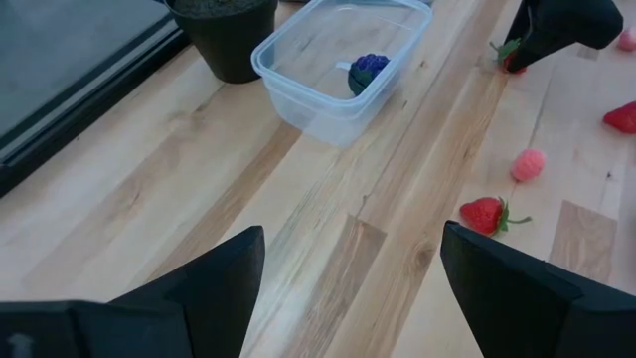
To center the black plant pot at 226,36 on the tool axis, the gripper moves 110 millimeters left and 84 millimeters up.
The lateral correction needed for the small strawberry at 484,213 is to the right.
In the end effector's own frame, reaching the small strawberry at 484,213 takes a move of 130 millimeters right, 64 millimeters down and 154 millimeters forward.
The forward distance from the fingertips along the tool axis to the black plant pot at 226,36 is 266 millimeters.
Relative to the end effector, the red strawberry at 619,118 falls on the right.
